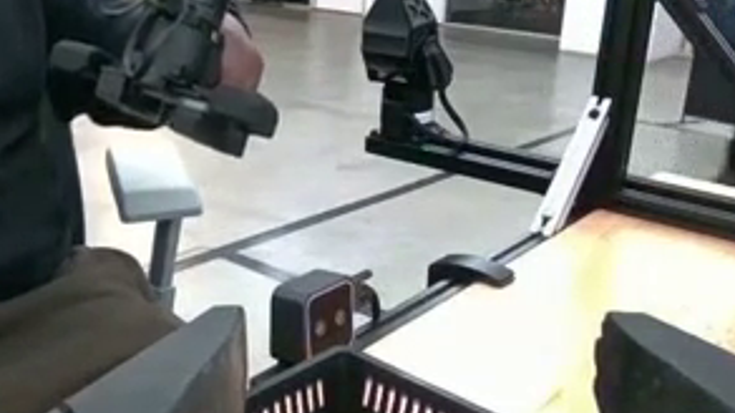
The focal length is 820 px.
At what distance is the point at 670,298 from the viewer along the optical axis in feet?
2.001

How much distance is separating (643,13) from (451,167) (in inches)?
10.86

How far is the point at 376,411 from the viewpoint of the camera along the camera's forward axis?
1.250 ft

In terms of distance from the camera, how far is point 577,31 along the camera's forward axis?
4521 millimetres

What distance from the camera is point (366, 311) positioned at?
0.536m

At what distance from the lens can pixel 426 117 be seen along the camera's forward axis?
0.947 meters

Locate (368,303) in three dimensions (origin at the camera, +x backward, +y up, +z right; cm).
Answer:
(-53.3, -6.3, 0.0)

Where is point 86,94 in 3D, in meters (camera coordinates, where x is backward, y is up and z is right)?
(-0.554, 0.077, -0.193)

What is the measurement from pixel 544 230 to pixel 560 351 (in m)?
0.217

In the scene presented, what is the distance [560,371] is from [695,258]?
9.95 inches

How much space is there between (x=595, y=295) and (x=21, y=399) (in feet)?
1.299

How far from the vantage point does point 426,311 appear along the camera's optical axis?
22.31 inches

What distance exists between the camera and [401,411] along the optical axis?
372 millimetres

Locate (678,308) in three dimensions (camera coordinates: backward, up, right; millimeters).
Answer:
(-596, -73, 223)

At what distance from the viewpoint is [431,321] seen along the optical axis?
55.1 centimetres

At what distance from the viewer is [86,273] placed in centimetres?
56.2

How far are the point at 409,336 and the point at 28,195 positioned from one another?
0.867 ft

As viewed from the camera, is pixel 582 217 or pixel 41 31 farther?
pixel 582 217

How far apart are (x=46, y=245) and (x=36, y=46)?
0.432 feet
